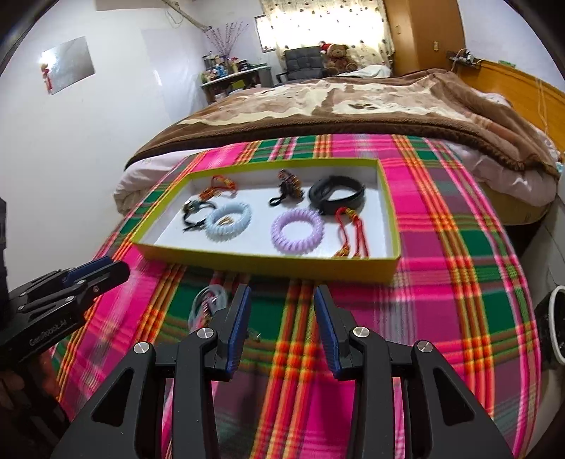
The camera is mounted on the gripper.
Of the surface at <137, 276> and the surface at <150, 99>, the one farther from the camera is the surface at <150, 99>.
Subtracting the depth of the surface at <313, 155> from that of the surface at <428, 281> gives -0.180 metres.
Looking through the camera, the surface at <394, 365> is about 0.063 metres away.
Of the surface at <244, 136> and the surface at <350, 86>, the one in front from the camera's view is the surface at <244, 136>.
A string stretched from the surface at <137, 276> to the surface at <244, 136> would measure 0.466 metres.
